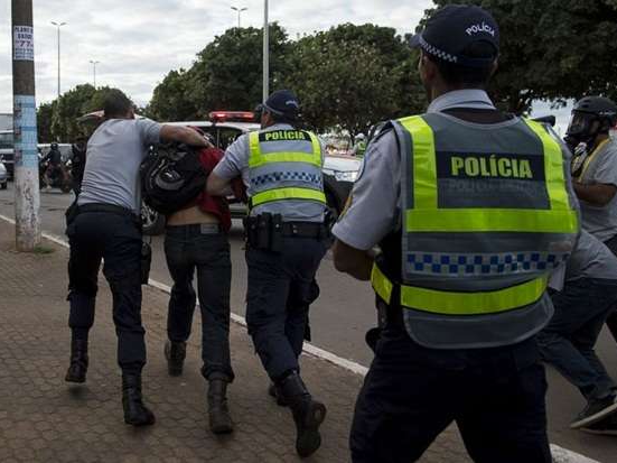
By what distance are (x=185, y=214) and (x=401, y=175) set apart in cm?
230

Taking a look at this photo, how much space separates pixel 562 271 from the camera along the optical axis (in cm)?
238

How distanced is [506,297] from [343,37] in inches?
1873

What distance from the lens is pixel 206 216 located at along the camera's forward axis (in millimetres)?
4176

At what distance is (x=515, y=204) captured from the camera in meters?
2.11

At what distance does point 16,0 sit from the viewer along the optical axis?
31.8 ft

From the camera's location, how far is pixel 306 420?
3602 mm

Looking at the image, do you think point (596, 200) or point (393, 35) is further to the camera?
point (393, 35)

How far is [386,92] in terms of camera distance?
37.4 metres

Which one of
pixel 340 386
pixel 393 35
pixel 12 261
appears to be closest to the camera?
pixel 340 386

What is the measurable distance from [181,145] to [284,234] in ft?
2.55

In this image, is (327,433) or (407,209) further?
(327,433)

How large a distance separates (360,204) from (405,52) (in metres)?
46.2

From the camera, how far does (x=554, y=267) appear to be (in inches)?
87.9

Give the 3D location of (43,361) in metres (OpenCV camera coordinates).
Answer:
(-1.81, 0.88, 5.08)

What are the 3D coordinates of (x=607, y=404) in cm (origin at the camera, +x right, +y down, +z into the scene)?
(160, 92, 400)

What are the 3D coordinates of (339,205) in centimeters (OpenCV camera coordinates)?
(46, -38, 1105)

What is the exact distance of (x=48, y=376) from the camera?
4.77 meters

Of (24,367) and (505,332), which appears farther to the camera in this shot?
(24,367)

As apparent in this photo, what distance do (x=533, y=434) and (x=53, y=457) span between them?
95.6 inches

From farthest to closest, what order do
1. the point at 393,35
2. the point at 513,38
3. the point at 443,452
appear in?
the point at 393,35, the point at 513,38, the point at 443,452

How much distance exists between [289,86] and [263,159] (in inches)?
1426

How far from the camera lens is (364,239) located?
213 centimetres
